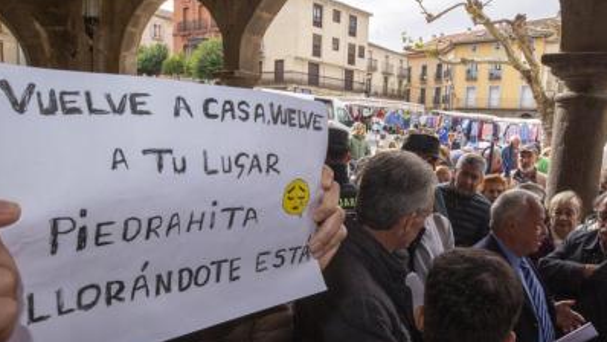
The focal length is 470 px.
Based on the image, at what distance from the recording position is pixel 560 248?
2605 millimetres

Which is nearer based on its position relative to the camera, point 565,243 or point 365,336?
point 365,336

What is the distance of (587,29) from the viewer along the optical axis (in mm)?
2779

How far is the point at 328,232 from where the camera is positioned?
118cm

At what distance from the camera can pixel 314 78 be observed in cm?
4397

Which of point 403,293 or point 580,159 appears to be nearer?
point 403,293

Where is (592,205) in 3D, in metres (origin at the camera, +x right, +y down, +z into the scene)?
(2.03, 0.24, 3.01)

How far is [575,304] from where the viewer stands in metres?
2.24

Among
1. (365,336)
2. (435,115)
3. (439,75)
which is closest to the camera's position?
(365,336)

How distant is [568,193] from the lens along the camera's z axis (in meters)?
2.90

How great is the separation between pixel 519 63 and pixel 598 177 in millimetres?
6285

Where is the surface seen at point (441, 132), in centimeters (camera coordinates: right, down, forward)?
(596, -167, 1944)

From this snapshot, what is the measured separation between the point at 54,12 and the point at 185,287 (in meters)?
9.03

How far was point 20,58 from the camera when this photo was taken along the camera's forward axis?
49.4ft

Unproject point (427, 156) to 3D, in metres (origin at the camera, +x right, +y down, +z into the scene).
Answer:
(1.01, -0.12, 3.67)

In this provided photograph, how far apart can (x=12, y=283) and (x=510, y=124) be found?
20652mm

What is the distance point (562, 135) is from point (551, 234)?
700 mm

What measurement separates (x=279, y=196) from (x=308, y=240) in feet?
0.51

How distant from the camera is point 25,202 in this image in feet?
2.42

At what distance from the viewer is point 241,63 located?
5.56 metres

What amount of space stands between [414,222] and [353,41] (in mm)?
47068

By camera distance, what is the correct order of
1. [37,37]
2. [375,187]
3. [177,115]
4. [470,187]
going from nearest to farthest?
[177,115]
[375,187]
[470,187]
[37,37]
